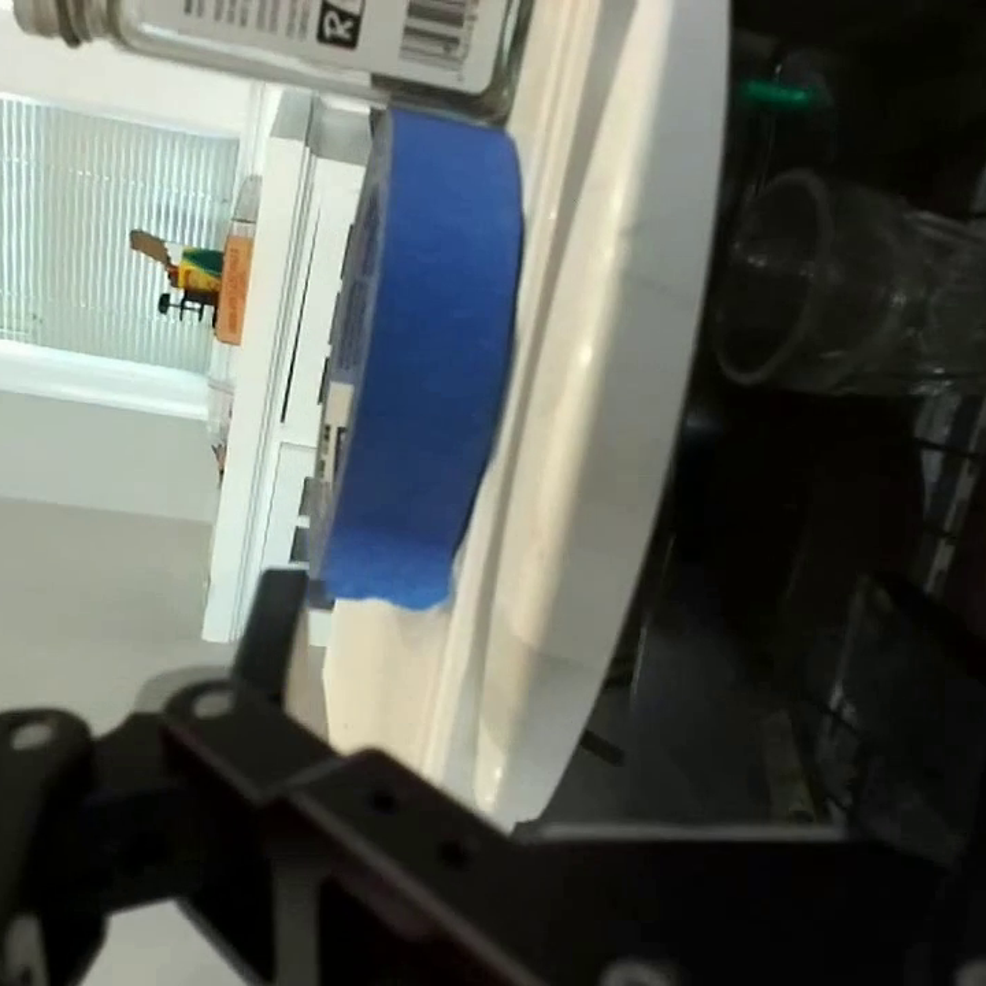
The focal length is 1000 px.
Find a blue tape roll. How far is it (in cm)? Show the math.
Location: (433, 255)
Edge pixels: (387, 600), (451, 123)
Size in pixels = √((451 - 387)² + (600 - 123)²) = 481 px
Actual size ≈ 9.9 cm
Distance from the camera = focal length × actual size / size in pixels = 1000 × 9.9 / 481 = 20.6 cm
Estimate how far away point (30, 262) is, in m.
2.181
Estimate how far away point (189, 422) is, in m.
2.398
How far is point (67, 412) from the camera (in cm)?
236.1
